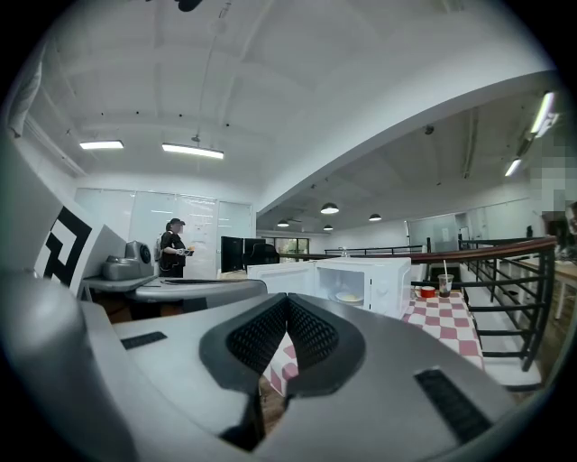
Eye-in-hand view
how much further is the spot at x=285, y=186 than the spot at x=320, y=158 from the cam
approx. 0.84 m

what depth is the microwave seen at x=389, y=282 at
approx. 0.38 m

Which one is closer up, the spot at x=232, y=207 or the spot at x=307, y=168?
the spot at x=307, y=168

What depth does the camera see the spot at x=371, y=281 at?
approx. 0.44 m

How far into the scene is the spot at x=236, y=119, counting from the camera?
approx. 2.32 m

